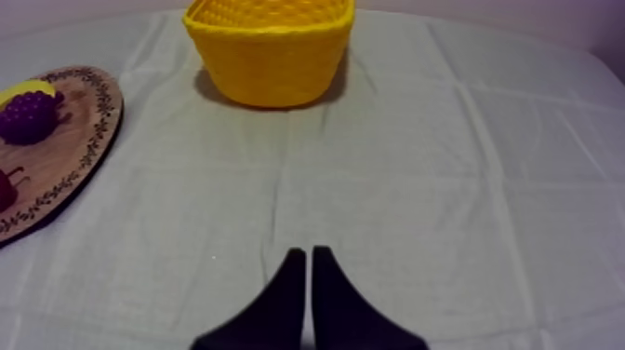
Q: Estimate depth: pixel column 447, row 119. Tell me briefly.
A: The camera depth at pixel column 447, row 119 is 40.5 cm.
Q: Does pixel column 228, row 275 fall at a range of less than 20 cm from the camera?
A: no
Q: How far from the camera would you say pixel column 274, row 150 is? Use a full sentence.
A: The camera is separated from pixel column 274, row 150 by 35.5 cm.
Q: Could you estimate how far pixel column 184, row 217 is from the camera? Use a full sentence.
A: From the viewpoint of this photo, pixel column 184, row 217 is 29.8 cm away.
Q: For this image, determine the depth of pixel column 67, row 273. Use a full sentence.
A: Looking through the camera, pixel column 67, row 273 is about 24.9 cm away.
